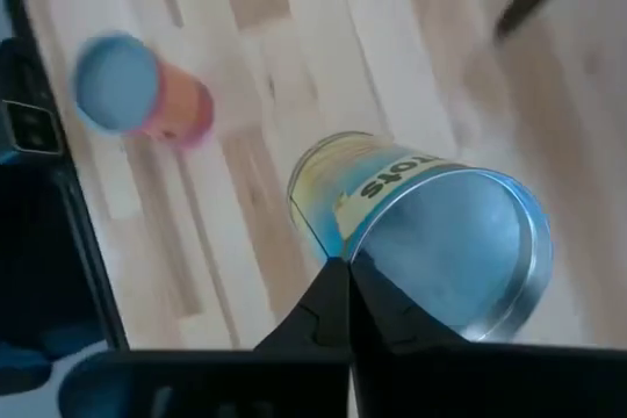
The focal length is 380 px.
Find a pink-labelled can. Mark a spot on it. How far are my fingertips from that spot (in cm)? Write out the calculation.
Where the fingertips would meet: pixel (341, 276), depth ≈ 10.9 cm
Pink-labelled can: pixel (141, 98), depth ≈ 24.4 cm
Forward = object depth - fingertip depth = 24.4 - 10.9 = 13.5 cm
Right of the fingertips ≈ -11.7 cm
Down from the fingertips ≈ -9.3 cm
Straight-line distance = sqrt(forward^2 + right^2 + down^2) = sqrt(13.5^2 + (-11.7)^2 + (-9.3)^2) = 20.1 cm
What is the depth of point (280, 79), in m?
0.31
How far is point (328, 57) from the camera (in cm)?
30.0
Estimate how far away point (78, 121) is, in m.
0.35
